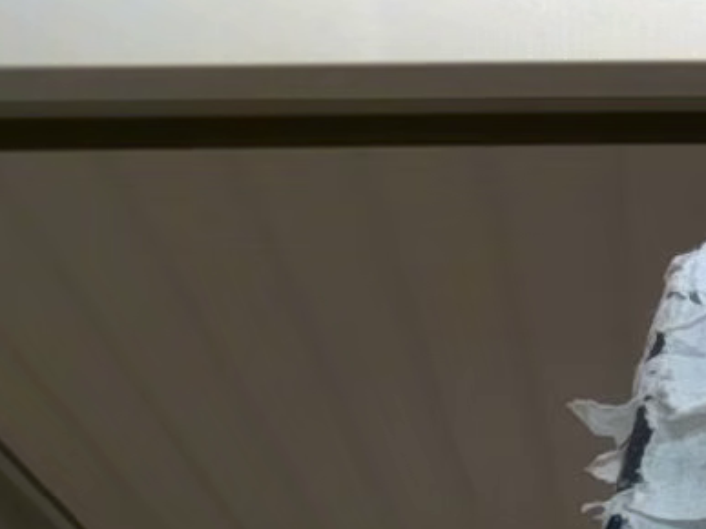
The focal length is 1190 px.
**Question:** From where this photo was taken, how far away is the surface at (363, 396)?
**Answer:** 21.8 inches

**Question:** How far off is the surface at (316, 248) from whoever took this picture?
**Answer:** 18.6 inches

**Question:** Please tell me the depth of the surface at (566, 30) as seen from the camera.
**Answer:** 15.2 inches

**Question:** How far is the surface at (646, 148) away from the surface at (90, 70)?
**Answer:** 7.2 inches

